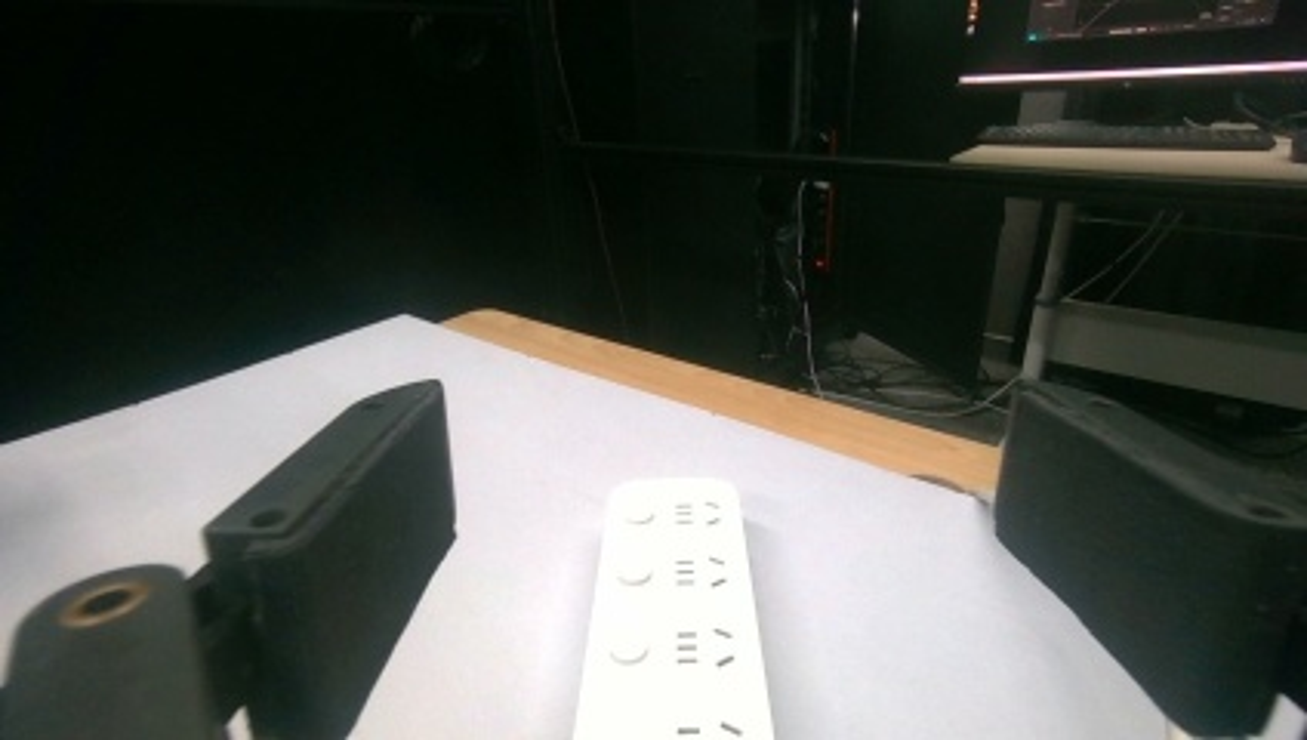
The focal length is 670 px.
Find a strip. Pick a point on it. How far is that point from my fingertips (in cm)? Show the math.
Where the fingertips would meet: pixel (705, 409), depth ≈ 11.2 cm
Strip: pixel (664, 633), depth ≈ 26.6 cm
Ahead = object depth − fingertip depth = 26.6 − 11.2 = 15.4 cm
Right of the fingertips ≈ -0.4 cm
Down from the fingertips ≈ 9.8 cm
Distance = √(ahead² + right² + down²) = √(15.4² + (-0.4)² + 9.8²) = 18.3 cm
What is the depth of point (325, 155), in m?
1.08
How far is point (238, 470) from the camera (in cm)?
44.6
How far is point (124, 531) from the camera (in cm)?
38.8
